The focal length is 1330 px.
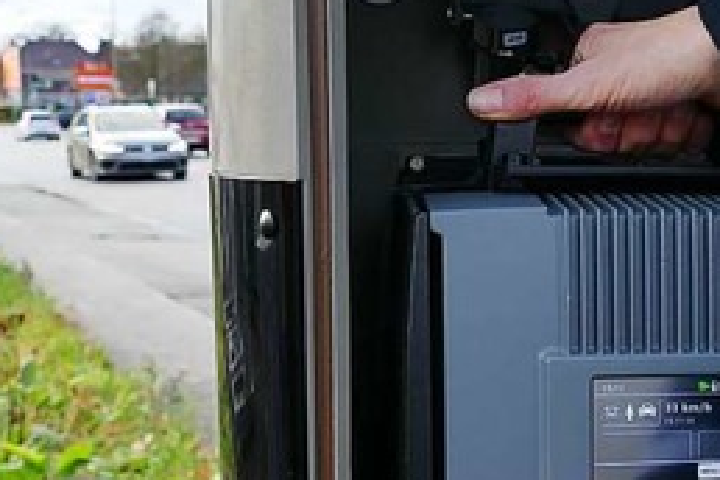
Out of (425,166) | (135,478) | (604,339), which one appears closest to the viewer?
(604,339)

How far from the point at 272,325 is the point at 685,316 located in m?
0.37

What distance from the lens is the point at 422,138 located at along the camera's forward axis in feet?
4.70

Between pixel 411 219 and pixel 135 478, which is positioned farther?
pixel 135 478

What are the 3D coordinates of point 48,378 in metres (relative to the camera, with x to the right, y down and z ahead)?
(-1.15, 0.52, 5.15)

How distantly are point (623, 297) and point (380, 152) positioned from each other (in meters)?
0.36

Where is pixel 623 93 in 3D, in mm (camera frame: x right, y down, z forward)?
(240, -134, 1202)

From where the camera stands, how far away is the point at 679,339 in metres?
1.17

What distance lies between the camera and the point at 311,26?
3.66 ft

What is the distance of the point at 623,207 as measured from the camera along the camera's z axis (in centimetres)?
119

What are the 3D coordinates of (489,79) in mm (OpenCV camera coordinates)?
(137, -168, 1403)

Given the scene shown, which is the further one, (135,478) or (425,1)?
(135,478)

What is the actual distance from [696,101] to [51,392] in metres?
3.94

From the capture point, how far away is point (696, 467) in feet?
3.83

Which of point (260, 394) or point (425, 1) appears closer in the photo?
point (260, 394)

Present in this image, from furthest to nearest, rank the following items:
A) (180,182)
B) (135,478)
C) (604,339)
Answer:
(180,182)
(135,478)
(604,339)

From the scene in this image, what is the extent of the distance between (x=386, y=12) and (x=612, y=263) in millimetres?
412

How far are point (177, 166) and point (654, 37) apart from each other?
21.2m

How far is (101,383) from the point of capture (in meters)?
5.16

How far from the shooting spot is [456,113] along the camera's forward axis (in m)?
1.45

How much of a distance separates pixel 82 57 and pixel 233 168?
2617 inches

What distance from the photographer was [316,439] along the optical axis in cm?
115

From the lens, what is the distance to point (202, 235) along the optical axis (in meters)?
12.6
